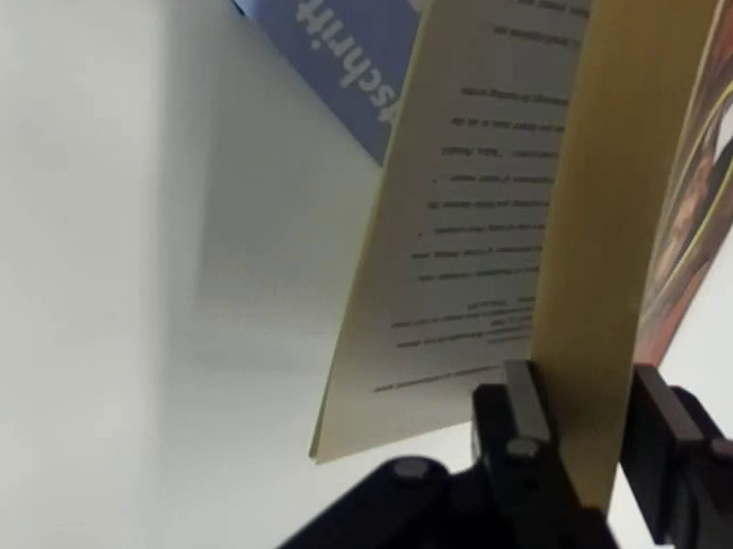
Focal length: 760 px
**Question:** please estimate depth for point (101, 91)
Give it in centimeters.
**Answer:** 20.1

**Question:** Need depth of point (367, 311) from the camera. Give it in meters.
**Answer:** 0.206

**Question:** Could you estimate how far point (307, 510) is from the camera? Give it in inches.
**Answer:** 11.1

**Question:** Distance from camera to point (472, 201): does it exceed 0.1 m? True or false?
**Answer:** true

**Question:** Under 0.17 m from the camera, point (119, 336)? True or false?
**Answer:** false

